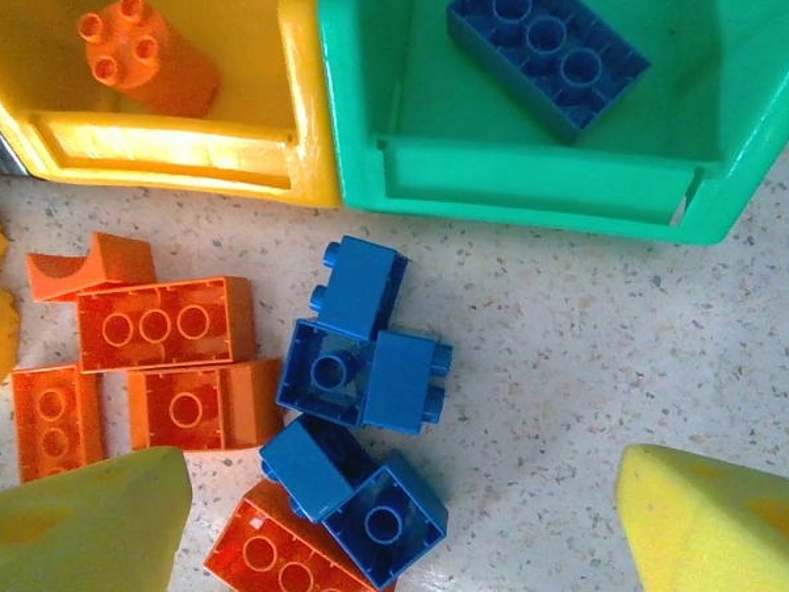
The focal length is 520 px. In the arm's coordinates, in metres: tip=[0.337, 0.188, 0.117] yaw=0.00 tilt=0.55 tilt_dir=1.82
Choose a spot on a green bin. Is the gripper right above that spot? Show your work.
Green bin: at (522, 176)
Where the gripper would land: (435, 402)
Gap right in the image ≈ 0.029 m
Gap up in the image ≈ 0.070 m
Image right, in the arm's axes = (cos(yaw), sin(yaw)) = (cos(0.00), sin(0.00)) = (1.000, 0.000)
Image up, in the arm's axes = (-sin(yaw), cos(yaw)) = (0.000, 1.000)
Move = gap right * image right + gap up * image up = 0.029 * (1.000, 0.000) + 0.070 * (0.000, 1.000) = (0.029, 0.070) m
Goal = tip + move = (0.337, 0.188) + (0.029, 0.070) = (0.366, 0.258) m
Length of the move = sqrt(0.029^2 + 0.070^2) = 0.076 m
Lined up (within 0.02 m)? 0.076 >= 0.02, so no
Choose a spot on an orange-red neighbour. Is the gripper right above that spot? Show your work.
Orange-red neighbour: at (282, 559)
Where the gripper would land: (435, 402)
Gap right in the image ≈ -0.056 m
Gap up in the image ≈ -0.059 m
Image right, in the arm's axes = (cos(yaw), sin(yaw)) = (cos(0.00), sin(0.00)) = (1.000, 0.000)
Image up, in the arm's axes = (-sin(yaw), cos(yaw)) = (0.000, 1.000)
Move = gap right * image right + gap up * image up = -0.056 * (1.000, 0.000) + (-0.059) * (0.000, 1.000) = (-0.056, -0.059) m
Goal = tip + move = (0.337, 0.188) + (-0.056, -0.059) = (0.281, 0.129) m
Length of the move = sqrt((-0.056)^2 + (-0.059)^2) = 0.081 m
Lined up (within 0.02 m)? 0.081 >= 0.02, so no
